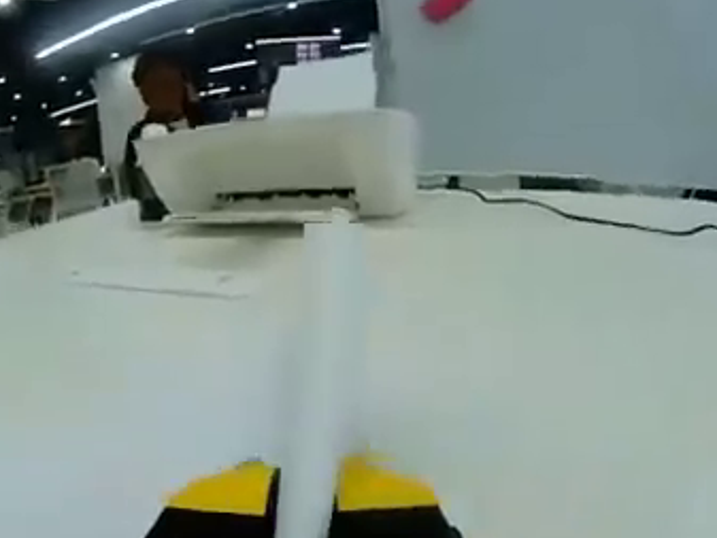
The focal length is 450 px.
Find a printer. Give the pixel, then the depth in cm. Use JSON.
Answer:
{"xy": [277, 160], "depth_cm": 62.9}

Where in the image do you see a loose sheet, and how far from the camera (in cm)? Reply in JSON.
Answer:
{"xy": [171, 277], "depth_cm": 39.2}

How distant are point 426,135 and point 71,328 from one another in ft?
2.48

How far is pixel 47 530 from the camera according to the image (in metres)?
0.11

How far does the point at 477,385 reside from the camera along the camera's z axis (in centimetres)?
20.4

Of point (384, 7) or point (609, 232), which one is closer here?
point (609, 232)

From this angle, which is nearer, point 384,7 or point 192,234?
point 192,234

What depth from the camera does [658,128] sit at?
29.71 inches

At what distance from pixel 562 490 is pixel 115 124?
18.626 ft

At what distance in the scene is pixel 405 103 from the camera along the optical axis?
2.822ft

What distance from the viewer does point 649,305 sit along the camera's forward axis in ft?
0.89

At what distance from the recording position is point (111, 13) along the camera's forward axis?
11.920 ft

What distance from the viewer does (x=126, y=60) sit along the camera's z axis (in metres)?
4.59

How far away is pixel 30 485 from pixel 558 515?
196 mm

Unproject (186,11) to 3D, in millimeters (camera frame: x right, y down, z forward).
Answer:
(-1938, -3058, 4368)

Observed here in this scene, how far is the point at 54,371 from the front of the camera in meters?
0.22

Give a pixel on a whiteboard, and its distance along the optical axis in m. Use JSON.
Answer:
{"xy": [573, 43], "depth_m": 0.749}

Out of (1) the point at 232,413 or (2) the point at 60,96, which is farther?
(2) the point at 60,96

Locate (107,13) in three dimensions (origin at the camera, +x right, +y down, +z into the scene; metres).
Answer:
(-2.535, -2.708, 3.590)

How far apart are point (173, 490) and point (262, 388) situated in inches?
3.10
